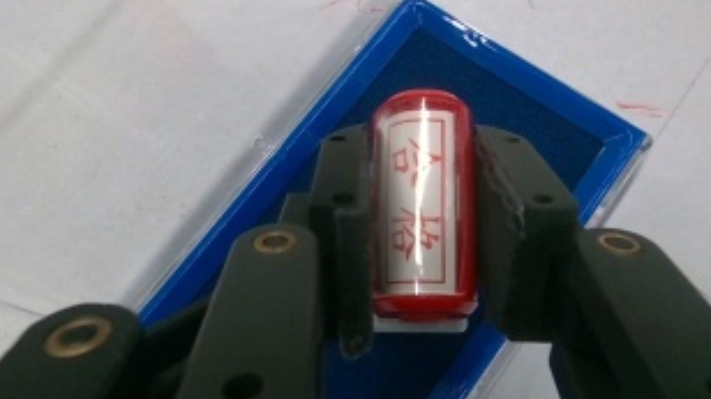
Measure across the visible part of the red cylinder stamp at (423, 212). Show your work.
Actual size ≈ 4.8 cm
Endpoints: (423, 91), (423, 321)
Size in the image = 321 - 91 = 230 px
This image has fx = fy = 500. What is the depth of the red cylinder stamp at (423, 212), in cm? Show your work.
Distance = focal length · actual size / size in the image = 500 · 4.8 / 230 = 10.4 cm
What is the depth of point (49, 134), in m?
0.170
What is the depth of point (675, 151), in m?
0.156
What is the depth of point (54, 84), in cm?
17.5
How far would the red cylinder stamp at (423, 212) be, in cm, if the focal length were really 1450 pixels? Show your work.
Distance = focal length · actual size / size in the image = 1450 · 4.8 / 230 = 30.3 cm
